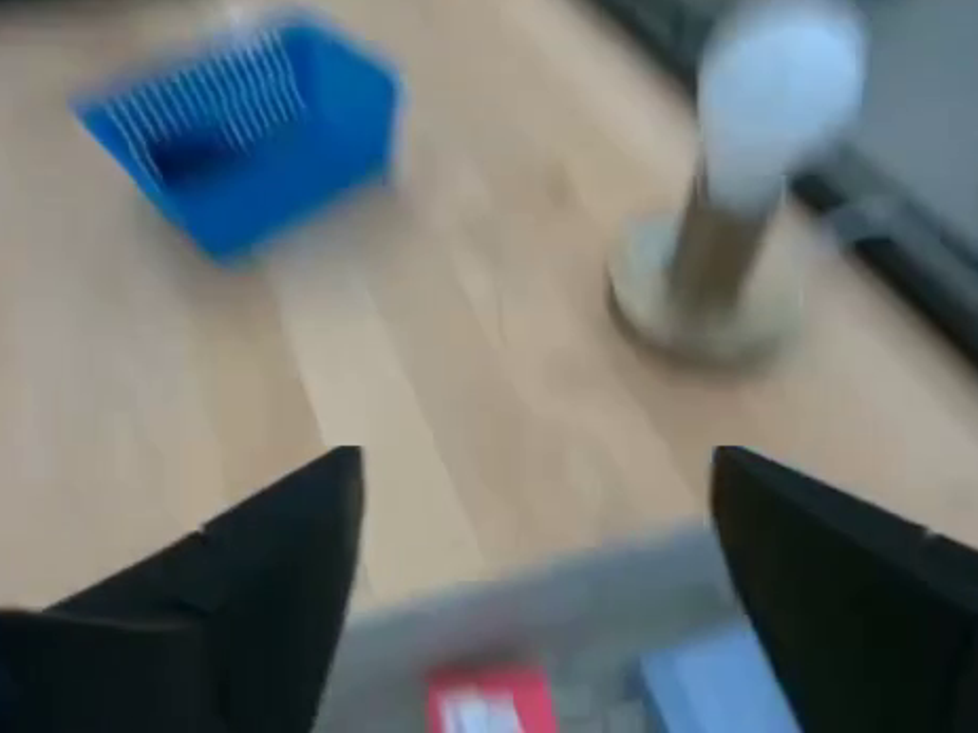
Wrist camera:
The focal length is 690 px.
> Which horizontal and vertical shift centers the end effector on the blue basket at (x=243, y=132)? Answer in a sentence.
The offset is 155 millimetres left and 37 millimetres up.
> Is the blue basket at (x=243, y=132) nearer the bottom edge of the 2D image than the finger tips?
No.
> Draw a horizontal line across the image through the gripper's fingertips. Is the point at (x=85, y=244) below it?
No.
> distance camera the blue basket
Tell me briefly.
About 433 millimetres.
